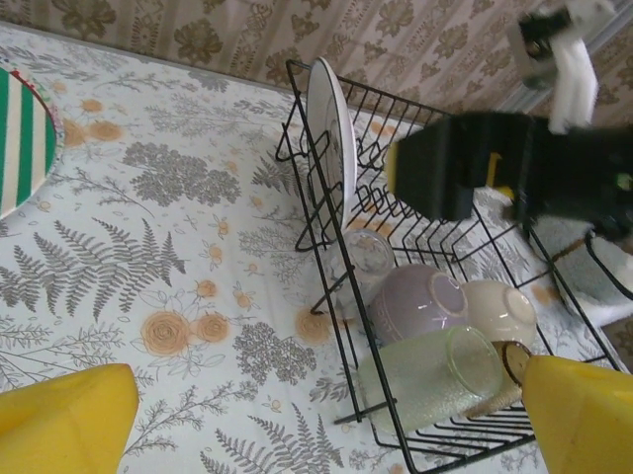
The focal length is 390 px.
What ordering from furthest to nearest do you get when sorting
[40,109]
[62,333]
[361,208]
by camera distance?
[361,208] → [40,109] → [62,333]

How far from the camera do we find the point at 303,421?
1.146ft

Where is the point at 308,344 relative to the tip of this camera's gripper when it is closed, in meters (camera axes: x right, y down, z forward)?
(-0.014, 0.075, 0.302)

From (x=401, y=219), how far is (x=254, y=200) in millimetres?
237

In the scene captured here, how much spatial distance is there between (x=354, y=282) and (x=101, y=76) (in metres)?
0.400

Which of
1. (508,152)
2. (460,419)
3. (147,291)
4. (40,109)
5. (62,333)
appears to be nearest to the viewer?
(508,152)

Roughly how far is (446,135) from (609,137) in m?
0.084

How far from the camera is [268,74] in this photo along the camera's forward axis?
638mm

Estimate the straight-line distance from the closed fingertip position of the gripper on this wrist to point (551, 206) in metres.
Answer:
0.193

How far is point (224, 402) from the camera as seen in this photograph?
0.326 metres

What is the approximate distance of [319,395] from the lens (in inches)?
14.62

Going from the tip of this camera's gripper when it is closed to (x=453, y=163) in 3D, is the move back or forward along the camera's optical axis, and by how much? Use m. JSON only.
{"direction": "forward", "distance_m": 0.125}

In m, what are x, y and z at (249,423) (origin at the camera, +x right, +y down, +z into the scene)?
(-0.060, 0.158, 0.326)

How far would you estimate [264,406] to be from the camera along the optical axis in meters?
0.340

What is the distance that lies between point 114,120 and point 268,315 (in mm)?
282

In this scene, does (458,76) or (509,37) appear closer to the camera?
(509,37)

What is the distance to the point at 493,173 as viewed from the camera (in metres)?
0.219

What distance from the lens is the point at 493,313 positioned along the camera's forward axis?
0.441m

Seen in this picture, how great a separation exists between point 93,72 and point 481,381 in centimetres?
52.7

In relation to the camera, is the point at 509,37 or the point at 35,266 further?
the point at 35,266

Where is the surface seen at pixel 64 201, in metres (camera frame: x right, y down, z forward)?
(-0.237, -0.033, 0.354)

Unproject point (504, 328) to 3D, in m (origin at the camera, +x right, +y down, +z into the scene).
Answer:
(0.210, 0.103, 0.434)

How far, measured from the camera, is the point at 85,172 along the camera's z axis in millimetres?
381

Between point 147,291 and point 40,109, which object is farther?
point 40,109

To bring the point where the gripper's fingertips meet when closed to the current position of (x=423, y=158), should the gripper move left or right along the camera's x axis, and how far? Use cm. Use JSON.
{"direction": "right", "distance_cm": 5.9}

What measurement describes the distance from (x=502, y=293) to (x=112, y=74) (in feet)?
1.790

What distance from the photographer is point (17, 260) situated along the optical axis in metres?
0.309
